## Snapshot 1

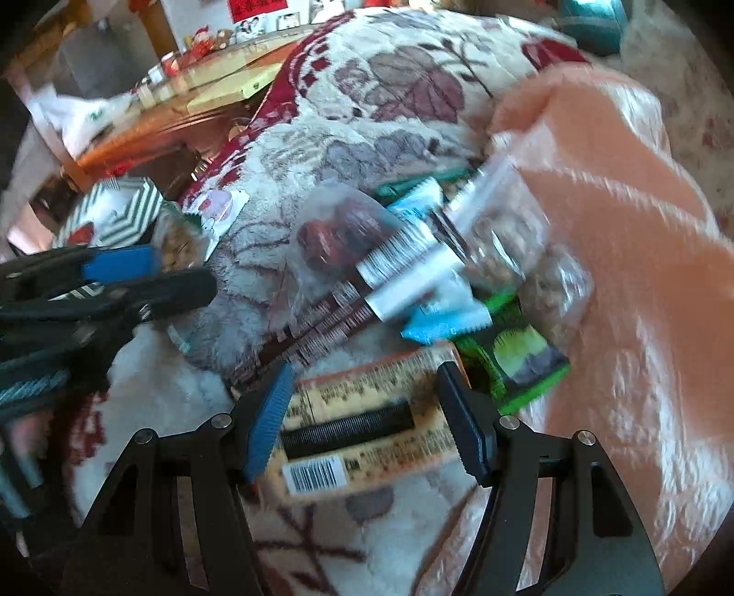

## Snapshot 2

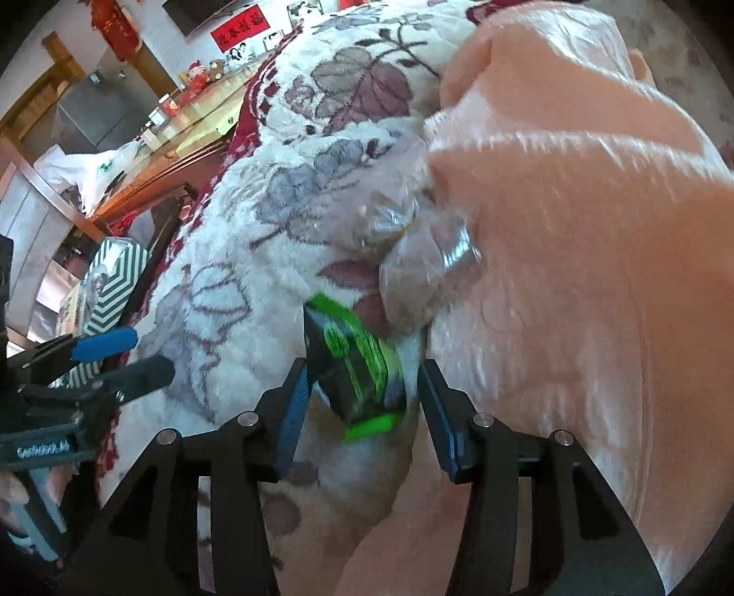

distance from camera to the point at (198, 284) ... 217 millimetres.
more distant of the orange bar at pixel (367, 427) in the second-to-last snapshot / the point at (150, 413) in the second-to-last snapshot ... The point at (150, 413) in the second-to-last snapshot.
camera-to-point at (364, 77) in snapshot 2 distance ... 261 millimetres.
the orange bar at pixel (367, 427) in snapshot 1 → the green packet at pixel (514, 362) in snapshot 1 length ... 77 millimetres.
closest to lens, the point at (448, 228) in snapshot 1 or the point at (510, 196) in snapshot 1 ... The point at (448, 228) in snapshot 1.
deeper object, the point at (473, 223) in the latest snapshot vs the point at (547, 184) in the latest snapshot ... The point at (473, 223) in the latest snapshot.
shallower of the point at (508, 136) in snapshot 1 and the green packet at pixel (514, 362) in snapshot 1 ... The green packet at pixel (514, 362) in snapshot 1.
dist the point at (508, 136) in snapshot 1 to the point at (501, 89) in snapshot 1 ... 120 millimetres.
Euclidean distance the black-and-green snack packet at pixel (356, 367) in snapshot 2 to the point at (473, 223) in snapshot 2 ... 86 millimetres.
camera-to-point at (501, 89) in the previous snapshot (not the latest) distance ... 242 millimetres.
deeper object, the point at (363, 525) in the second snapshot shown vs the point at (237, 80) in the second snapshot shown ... The point at (237, 80) in the second snapshot shown.
